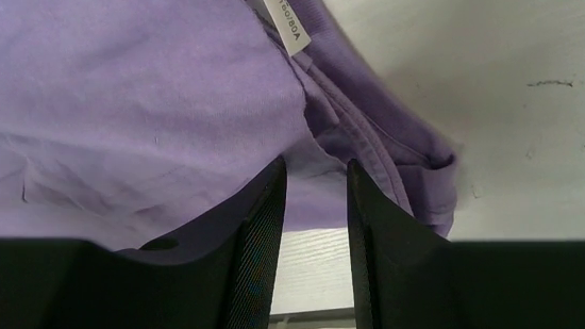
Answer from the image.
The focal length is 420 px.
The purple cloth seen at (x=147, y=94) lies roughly 7.9 cm from the fingertips.
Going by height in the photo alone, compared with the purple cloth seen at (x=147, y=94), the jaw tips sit lower.
